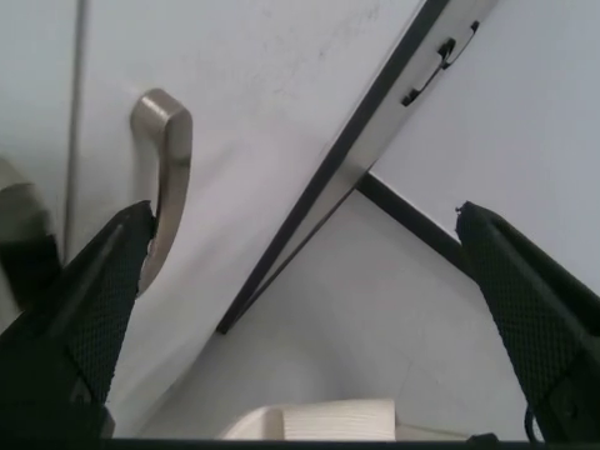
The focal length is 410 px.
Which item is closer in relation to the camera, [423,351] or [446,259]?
[423,351]

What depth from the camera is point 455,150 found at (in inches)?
51.51

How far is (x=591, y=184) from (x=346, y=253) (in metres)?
0.71

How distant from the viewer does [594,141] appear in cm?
114.0

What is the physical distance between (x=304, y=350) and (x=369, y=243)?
0.50 metres

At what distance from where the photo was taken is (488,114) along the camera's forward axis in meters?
1.22

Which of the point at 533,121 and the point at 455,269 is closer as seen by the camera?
the point at 533,121

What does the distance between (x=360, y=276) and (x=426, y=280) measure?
0.953ft

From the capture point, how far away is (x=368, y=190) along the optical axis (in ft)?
4.90

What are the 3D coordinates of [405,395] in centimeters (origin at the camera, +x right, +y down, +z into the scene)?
(27.3, 44.8, 108.0)

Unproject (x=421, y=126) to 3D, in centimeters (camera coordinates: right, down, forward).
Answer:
(38.0, -31.2, 131.9)

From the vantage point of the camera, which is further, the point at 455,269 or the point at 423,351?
the point at 455,269

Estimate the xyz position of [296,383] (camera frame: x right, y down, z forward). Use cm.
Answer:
(-1.1, 36.4, 93.3)

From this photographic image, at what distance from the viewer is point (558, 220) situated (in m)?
1.27

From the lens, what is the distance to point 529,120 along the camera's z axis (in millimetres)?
1182

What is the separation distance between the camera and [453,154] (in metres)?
1.32

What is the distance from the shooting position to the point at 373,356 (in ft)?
3.61

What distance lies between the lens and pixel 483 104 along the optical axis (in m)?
1.21

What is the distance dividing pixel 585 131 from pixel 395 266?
641mm

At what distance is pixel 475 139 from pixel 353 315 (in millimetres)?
649

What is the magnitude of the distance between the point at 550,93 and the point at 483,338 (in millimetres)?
774
